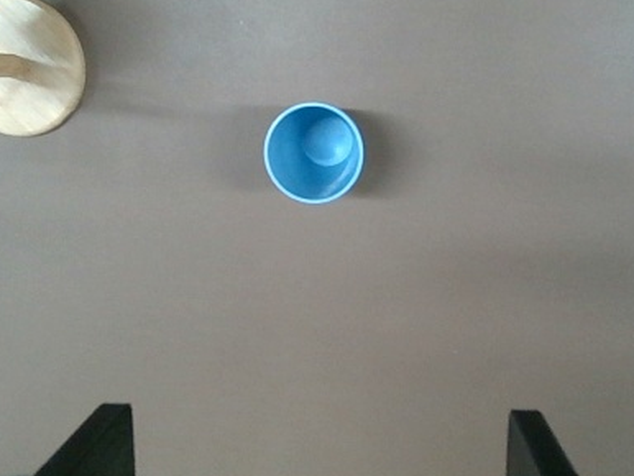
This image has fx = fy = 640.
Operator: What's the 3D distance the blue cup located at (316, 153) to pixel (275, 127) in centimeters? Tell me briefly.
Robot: Around 10.9 cm, point to point.
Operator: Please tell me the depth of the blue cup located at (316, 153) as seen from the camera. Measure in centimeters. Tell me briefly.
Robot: 60.6 cm from the camera.
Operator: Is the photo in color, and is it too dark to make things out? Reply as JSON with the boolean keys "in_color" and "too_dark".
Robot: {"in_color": true, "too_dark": false}
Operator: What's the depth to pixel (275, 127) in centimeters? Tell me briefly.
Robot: Looks like 50.2 cm.
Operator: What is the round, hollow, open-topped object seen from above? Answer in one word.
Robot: Cup
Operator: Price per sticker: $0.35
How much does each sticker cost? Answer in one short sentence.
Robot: Each sticker costs $0.35.
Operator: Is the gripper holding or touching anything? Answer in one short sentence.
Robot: No, the gripper is open and isn't holding or touching anything.
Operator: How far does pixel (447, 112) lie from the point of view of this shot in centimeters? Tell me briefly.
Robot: It's 58.3 cm away.
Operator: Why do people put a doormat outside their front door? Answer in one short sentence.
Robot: People use a doormat to wipe dirt off their shoes before going inside.
